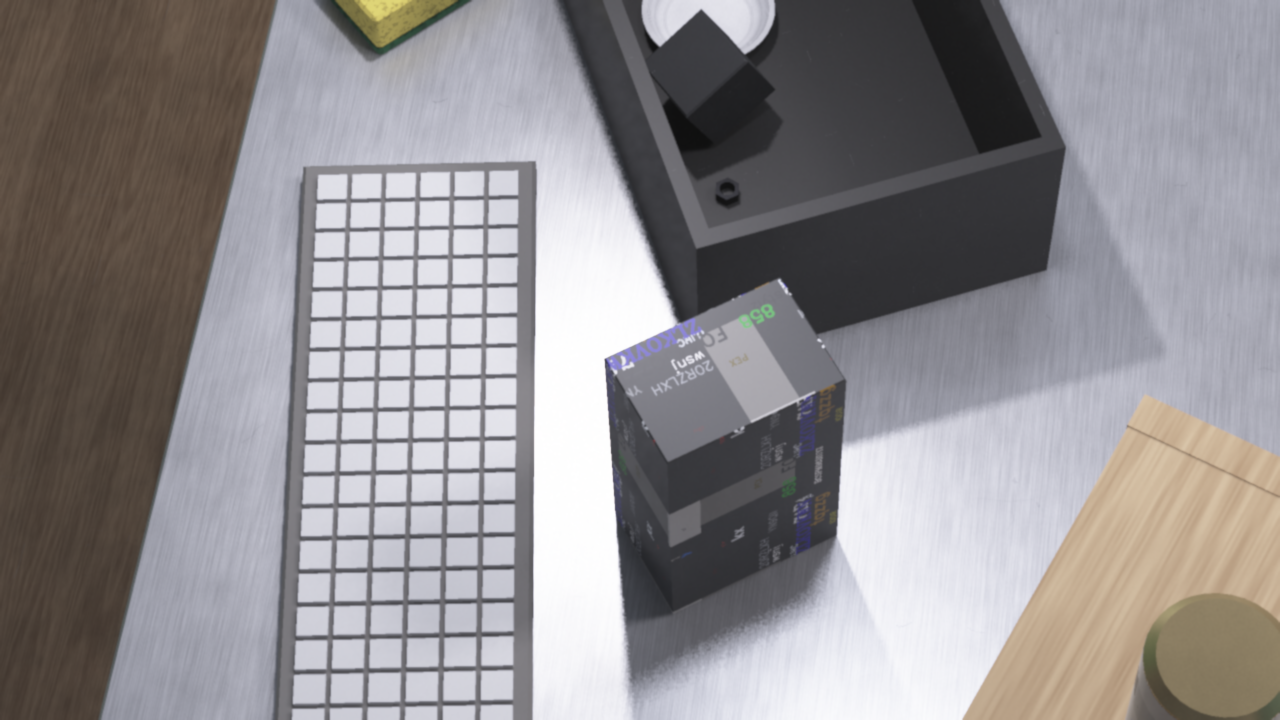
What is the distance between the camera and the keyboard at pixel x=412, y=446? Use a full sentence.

The keyboard at pixel x=412, y=446 has a depth from the camera of 1.70 m.

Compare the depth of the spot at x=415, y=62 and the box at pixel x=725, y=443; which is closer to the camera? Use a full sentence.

Looking at the spot at x=415, y=62 and the box at pixel x=725, y=443, what sits nearer the lens is the box at pixel x=725, y=443.

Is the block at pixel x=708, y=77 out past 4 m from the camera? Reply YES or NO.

NO

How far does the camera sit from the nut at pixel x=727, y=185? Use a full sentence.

The range from the camera to the nut at pixel x=727, y=185 is 1.79 m.

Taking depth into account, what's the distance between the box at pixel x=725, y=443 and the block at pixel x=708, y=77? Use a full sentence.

The Euclidean distance from the box at pixel x=725, y=443 to the block at pixel x=708, y=77 measures 0.30 m.

